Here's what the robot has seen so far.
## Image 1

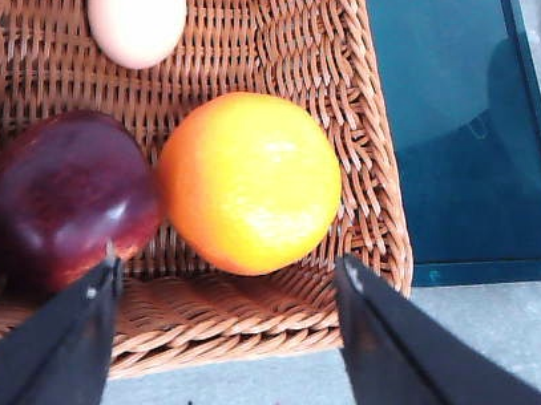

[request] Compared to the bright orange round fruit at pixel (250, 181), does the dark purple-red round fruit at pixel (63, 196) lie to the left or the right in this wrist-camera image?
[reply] left
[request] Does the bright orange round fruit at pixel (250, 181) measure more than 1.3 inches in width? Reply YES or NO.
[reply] YES.
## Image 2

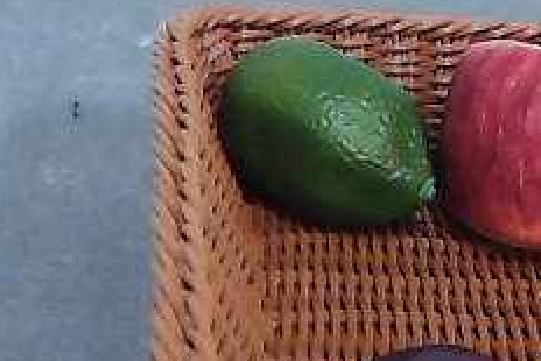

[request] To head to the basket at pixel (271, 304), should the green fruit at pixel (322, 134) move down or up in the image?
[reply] down
